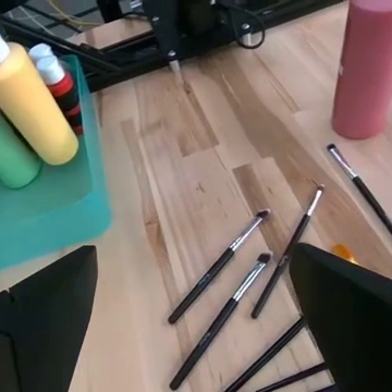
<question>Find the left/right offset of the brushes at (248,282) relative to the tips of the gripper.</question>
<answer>right 5.7 cm</answer>
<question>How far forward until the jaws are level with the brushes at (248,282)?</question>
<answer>15.4 cm</answer>
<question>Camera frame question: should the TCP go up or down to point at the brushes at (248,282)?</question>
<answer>down</answer>
